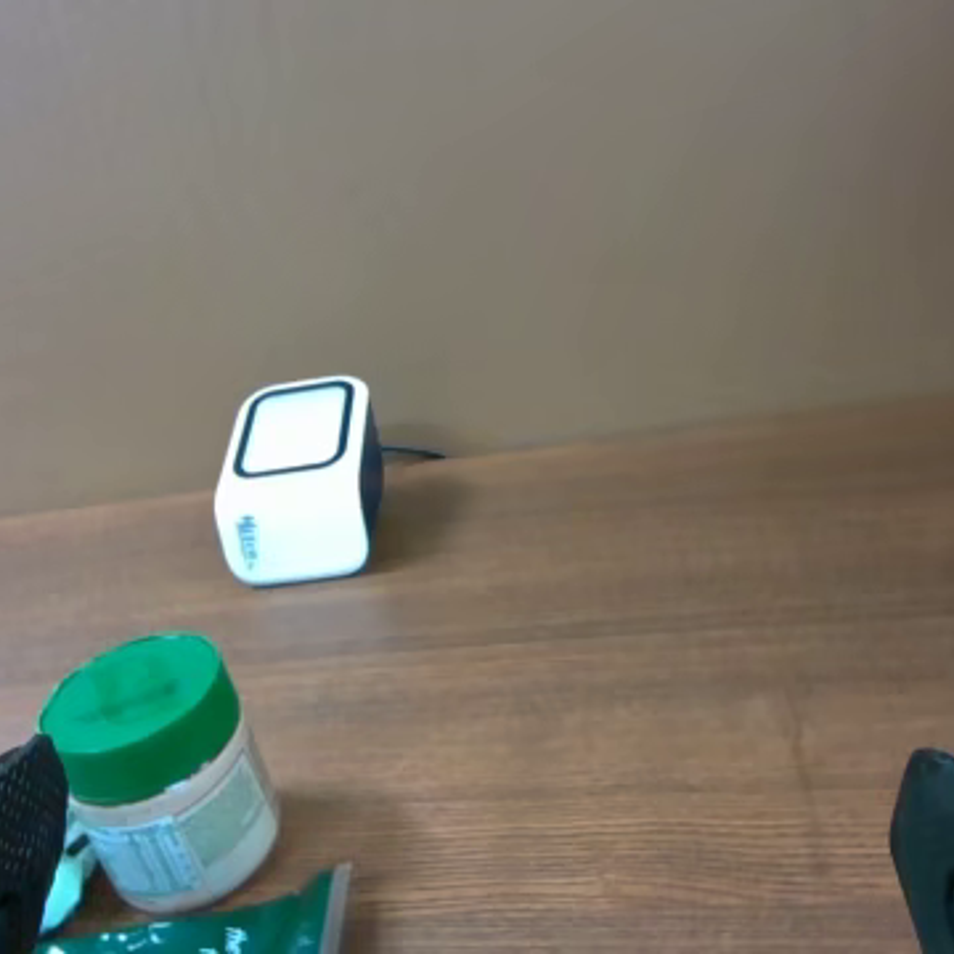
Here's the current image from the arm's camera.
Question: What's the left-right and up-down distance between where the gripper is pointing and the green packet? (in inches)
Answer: left: 2.3 inches, down: 7.1 inches

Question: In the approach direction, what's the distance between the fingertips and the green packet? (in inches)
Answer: approx. 5.0 inches

